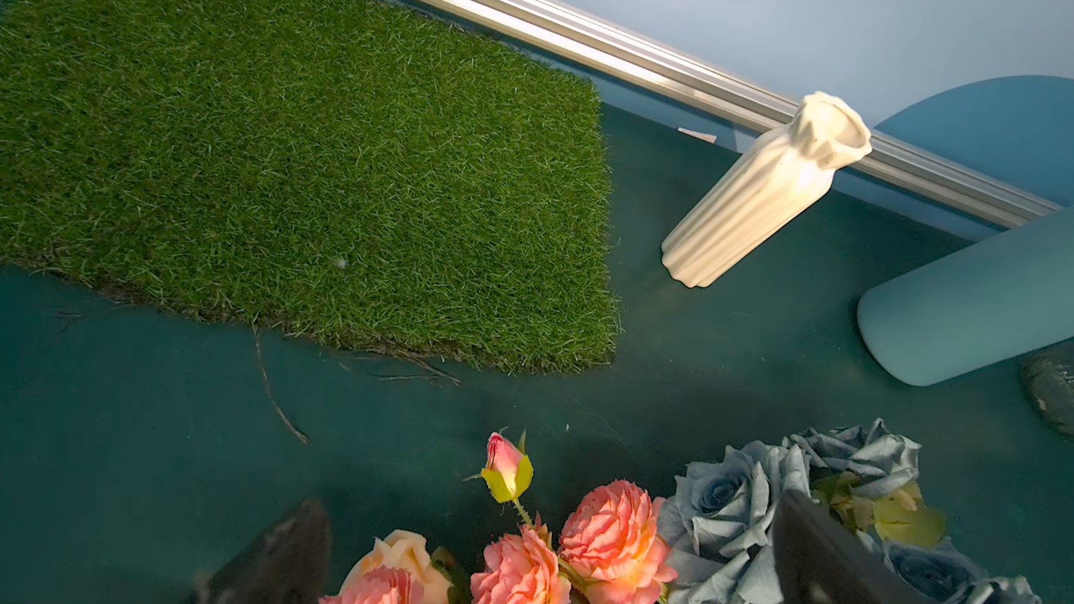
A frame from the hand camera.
> If I exchange the positions of the white ribbed vase and the pink bloom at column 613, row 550, which way does the white ribbed vase travel in this photo, left or right?
left
> Would moving the pink bloom leftward in the camera view bring it horizontally closer to the white ribbed vase?
no
> Turn the image a quarter turn anticlockwise: which of the white ribbed vase or the pink bloom is then nearer the right-hand edge?
the pink bloom
